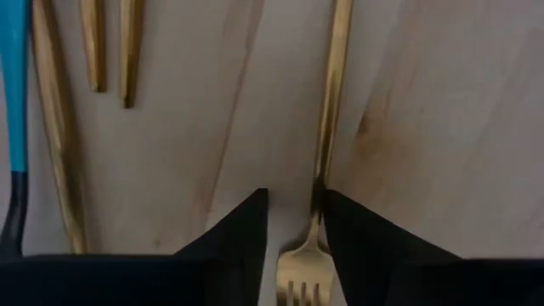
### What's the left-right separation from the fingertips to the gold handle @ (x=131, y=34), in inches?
2.3 left

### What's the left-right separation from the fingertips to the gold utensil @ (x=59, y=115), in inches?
3.5 left

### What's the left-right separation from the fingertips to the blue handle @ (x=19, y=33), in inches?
3.7 left

